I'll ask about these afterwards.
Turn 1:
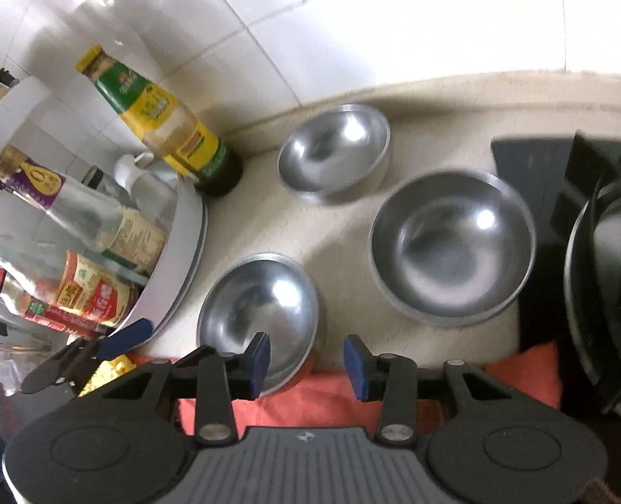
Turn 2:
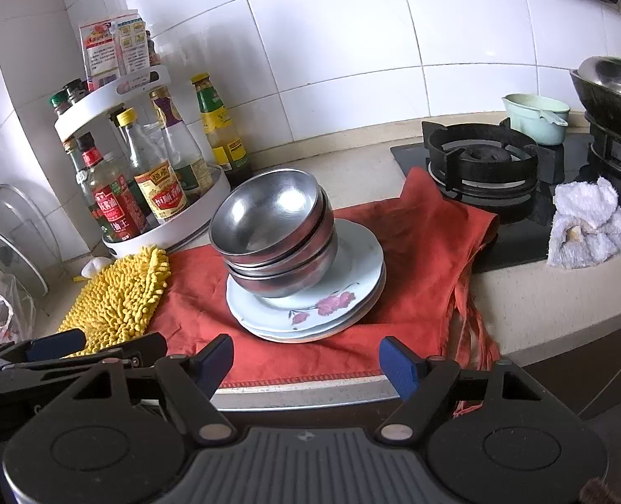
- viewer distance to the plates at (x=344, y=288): 11.6 inches
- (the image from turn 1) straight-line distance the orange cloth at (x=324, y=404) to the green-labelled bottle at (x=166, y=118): 13.0 inches
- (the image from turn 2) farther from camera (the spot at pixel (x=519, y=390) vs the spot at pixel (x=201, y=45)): the spot at pixel (x=201, y=45)
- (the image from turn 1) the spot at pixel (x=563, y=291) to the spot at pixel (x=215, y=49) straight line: 15.9 inches
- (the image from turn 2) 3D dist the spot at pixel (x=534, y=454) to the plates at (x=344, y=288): 10.1 inches
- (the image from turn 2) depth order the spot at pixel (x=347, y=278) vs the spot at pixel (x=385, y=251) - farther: the spot at pixel (x=385, y=251)
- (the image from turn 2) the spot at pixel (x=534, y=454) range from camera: 1.5 inches
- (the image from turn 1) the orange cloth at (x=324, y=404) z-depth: 8.5 inches
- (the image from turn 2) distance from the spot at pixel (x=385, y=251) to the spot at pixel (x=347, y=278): 3.3 inches
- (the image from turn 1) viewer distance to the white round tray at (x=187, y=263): 13.7 inches
